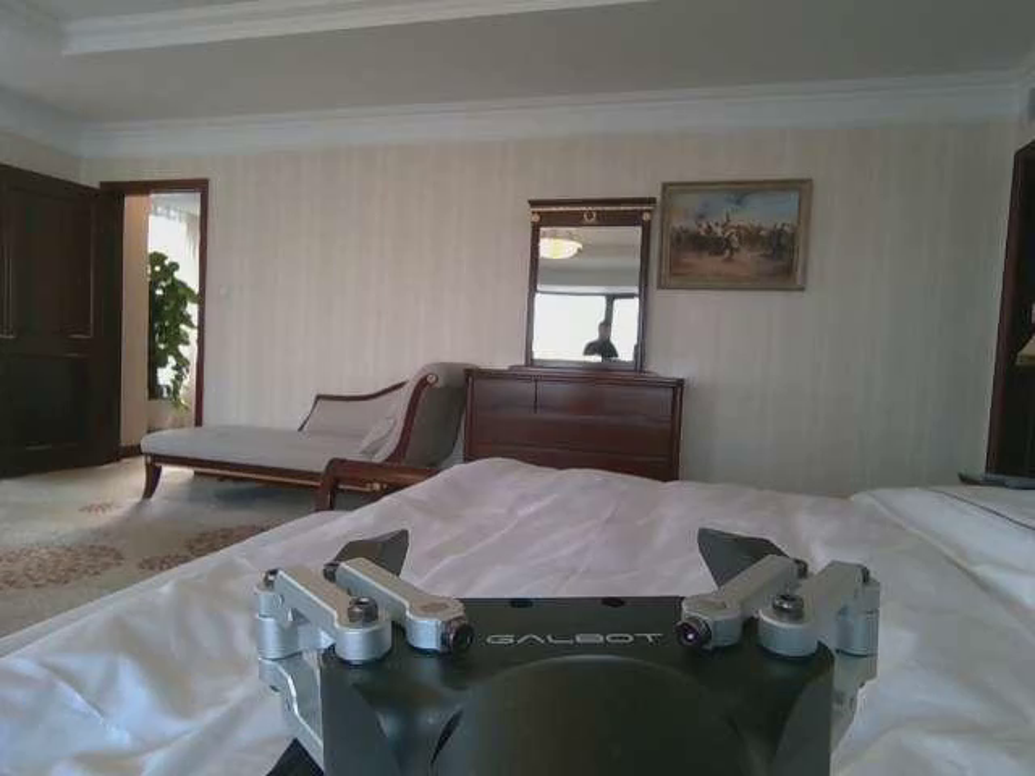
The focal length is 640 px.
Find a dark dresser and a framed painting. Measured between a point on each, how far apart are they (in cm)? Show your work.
Dark dresser: at (616, 421), depth ≈ 327.0 cm
Framed painting: at (738, 233), depth ≈ 352.8 cm
Offset in the image plane ≈ 125.4 cm
Depth offset = 352.8 - 327.0 = 25.8 cm
Distance = √(offset in the image plane² + depth offset²) = √(125.4² + 25.8²) = 128.0 cm
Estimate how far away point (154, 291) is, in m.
4.947
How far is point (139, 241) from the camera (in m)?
4.787
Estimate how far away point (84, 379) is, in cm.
453.0
